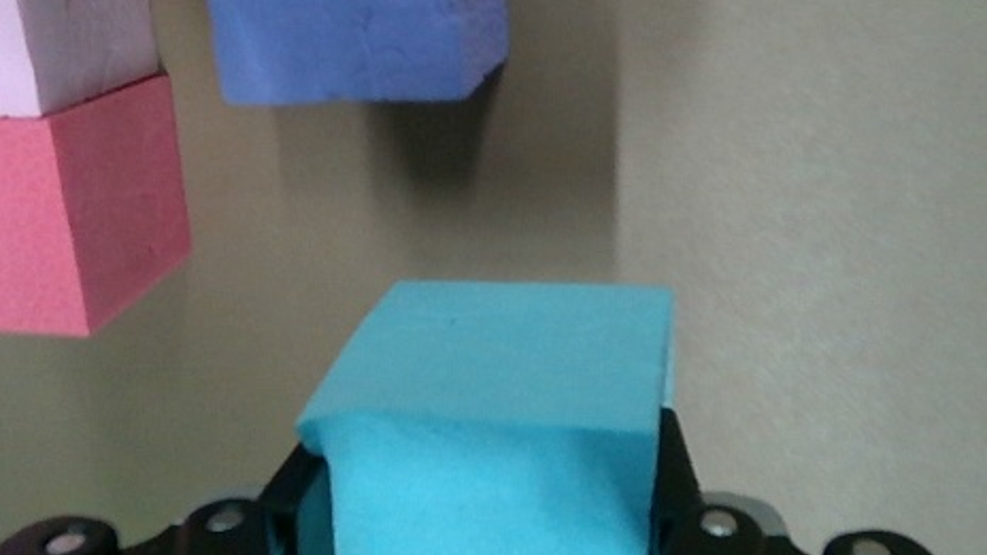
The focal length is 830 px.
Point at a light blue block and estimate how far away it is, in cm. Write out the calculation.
Position in the image: (486, 415)
Edge pixels: (332, 474), (654, 474)
Apparent size = 654 − 332 = 322 px
True size ≈ 5.2 cm
Distance from the camera = focal length × true size / apparent size = 830 × 5.2 / 322 = 13.4 cm
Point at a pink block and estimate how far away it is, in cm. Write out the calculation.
Position in the image: (3, 224)
Edge pixels: (11, 119), (41, 332)
Apparent size = √((41 − 11)² + (332 − 119)²) = 215 px
True size ≈ 5.6 cm
Distance from the camera = focal length × true size / apparent size = 830 × 5.6 / 215 = 21.6 cm
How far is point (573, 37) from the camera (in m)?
0.23
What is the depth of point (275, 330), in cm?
27.3
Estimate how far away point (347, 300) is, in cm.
26.7
